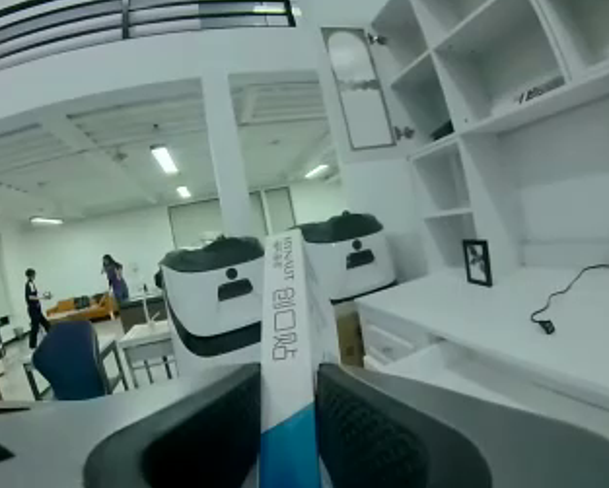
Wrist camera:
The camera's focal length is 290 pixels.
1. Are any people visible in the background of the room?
Yes, two people.
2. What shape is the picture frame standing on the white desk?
Rectangular.
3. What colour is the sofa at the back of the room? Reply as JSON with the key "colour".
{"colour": "orange"}
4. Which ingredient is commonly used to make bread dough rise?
Yeast.
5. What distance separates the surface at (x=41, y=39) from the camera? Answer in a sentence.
The distance between the lens and the surface at (x=41, y=39) is 165 centimetres.
